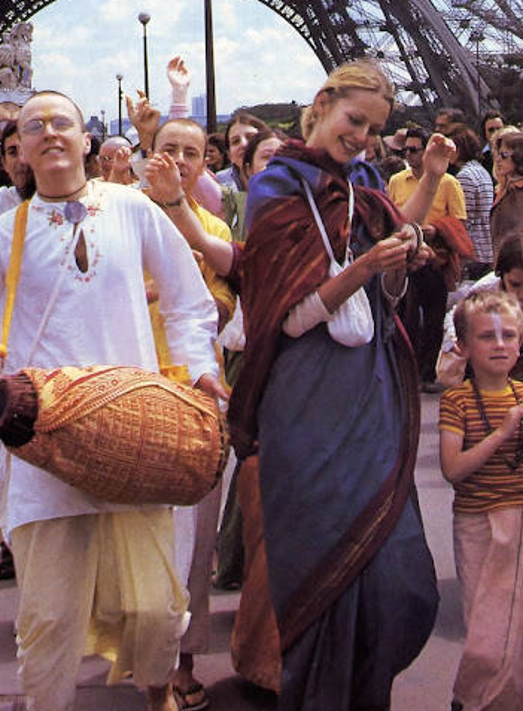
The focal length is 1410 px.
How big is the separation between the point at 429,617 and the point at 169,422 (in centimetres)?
91

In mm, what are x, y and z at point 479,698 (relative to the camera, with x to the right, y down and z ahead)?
(556, 875, 3592)

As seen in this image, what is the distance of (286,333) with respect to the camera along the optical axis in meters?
3.70

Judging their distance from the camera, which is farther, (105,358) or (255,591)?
(255,591)

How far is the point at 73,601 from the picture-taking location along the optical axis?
334cm

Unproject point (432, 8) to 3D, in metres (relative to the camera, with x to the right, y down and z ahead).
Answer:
(4.15, -8.42, 34.60)

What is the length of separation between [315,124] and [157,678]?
1.53 meters

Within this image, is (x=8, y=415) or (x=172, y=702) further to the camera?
(x=172, y=702)

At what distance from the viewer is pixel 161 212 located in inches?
144

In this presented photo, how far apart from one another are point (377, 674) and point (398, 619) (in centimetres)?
15

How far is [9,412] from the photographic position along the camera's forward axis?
3085 millimetres

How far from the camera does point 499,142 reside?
8.70 metres

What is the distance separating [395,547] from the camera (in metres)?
3.59

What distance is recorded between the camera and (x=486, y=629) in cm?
362

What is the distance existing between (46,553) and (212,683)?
122 centimetres

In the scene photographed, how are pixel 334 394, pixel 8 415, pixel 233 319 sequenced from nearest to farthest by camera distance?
pixel 8 415 < pixel 334 394 < pixel 233 319

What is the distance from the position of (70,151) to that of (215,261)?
68 cm

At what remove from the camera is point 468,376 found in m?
4.23

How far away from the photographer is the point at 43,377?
3.17m

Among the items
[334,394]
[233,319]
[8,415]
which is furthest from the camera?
[233,319]

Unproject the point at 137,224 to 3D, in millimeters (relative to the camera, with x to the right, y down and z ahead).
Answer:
(-316, -335, 3609)

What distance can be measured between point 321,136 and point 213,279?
825mm
